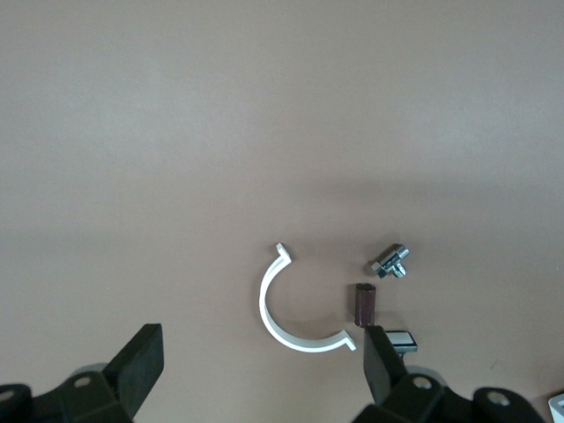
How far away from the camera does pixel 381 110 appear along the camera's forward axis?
47.6 cm

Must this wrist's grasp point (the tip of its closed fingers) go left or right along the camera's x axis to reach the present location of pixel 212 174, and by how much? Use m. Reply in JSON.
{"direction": "left", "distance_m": 0.092}

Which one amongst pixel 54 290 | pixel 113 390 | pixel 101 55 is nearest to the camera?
pixel 113 390

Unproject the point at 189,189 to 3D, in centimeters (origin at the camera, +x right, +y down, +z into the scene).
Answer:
(-13.7, -3.8, 48.8)

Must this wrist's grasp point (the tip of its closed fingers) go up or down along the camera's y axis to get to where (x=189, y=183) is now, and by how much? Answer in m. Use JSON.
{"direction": "up", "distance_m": 0.107}

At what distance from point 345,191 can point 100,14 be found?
0.402 m

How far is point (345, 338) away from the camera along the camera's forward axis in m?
0.519

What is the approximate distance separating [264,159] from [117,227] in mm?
236

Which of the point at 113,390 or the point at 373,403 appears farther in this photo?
the point at 373,403

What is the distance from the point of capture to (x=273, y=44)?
455mm

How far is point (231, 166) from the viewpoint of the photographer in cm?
48.4

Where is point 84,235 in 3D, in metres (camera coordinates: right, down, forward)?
(-0.293, 0.030, 0.496)

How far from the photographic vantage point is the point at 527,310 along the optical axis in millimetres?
545

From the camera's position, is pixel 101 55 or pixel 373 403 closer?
pixel 101 55

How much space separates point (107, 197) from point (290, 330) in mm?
336

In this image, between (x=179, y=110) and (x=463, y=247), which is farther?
(x=463, y=247)

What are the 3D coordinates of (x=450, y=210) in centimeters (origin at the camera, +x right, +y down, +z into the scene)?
(24.8, -0.8, 50.7)

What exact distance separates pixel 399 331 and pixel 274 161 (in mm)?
332

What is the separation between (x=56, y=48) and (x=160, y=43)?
13.6cm

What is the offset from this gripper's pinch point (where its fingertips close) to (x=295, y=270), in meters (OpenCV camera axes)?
(0.027, 0.022, 0.353)

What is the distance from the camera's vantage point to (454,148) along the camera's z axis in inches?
19.28

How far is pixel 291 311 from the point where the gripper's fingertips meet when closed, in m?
0.376

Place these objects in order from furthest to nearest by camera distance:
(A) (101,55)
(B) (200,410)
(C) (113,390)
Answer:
(B) (200,410) > (A) (101,55) > (C) (113,390)

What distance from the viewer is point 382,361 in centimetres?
12.1

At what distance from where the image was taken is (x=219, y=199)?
492 millimetres

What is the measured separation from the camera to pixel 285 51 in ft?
1.500

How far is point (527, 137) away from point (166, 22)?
0.528m
